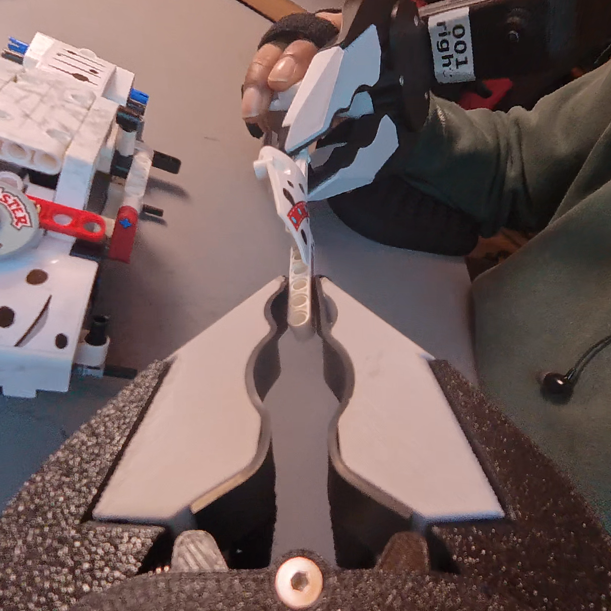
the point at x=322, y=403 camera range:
8.8 in
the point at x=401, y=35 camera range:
9.6 in
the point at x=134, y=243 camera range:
9.3 in
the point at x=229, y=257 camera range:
10.4 in
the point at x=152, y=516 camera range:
2.4 in
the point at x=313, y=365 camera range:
9.4 in
